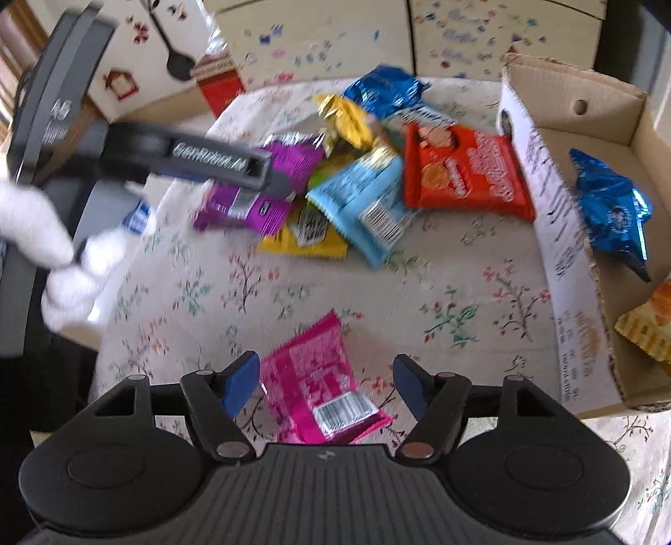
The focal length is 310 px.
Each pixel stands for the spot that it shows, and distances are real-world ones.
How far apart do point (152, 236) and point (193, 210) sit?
0.06 metres

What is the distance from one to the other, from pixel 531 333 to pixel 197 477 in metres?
0.20

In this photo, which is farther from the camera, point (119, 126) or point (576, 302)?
point (576, 302)

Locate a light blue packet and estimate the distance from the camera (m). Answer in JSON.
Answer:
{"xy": [365, 201], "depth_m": 0.209}

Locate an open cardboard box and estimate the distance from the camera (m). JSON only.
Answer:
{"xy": [558, 235], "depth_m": 0.157}

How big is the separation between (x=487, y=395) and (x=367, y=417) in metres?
0.09

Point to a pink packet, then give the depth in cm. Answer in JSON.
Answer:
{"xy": [313, 377], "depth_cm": 17.2}

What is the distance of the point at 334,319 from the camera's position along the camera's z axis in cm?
20.1

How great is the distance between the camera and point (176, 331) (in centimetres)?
23.5

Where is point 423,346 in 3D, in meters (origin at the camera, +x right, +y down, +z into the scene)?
(0.061, 0.038, 0.187)

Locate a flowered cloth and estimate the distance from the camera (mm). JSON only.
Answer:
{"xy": [294, 294], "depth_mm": 225}

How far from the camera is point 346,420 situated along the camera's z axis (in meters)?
0.16

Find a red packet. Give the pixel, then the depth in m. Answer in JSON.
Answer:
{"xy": [461, 172], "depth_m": 0.207}

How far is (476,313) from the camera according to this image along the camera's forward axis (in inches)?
7.34

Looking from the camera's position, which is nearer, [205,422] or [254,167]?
[205,422]

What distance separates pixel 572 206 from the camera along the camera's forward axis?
13.4 centimetres

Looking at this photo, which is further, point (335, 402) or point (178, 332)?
point (178, 332)

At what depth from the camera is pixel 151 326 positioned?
9.59 inches

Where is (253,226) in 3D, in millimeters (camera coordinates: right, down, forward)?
(-53, -45, 223)

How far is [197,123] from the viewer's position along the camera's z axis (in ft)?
3.17

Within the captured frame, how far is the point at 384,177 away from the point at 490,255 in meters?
0.10

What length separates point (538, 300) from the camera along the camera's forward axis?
0.18 meters
